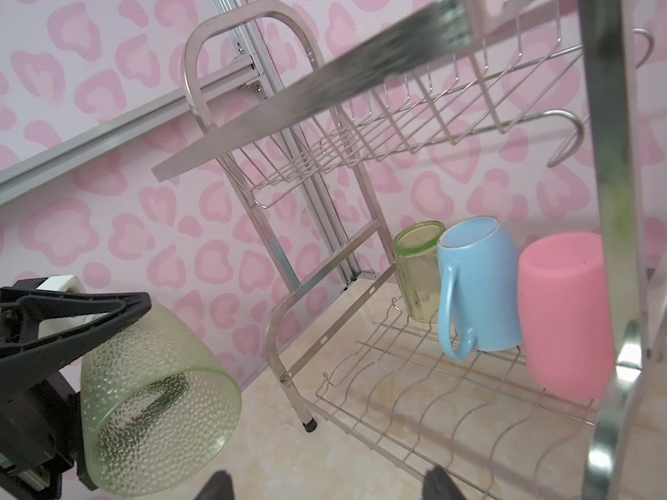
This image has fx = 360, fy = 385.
1. To move the view from the handle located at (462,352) over to the pink cup, should the camera pan right or left?
Right
2. To lose sight of the handle as quickly as possible by panning, which way should the camera go, left or right?
Left
3. Would shoving the pink cup rightward bring it closer to the middle of the picture?
No
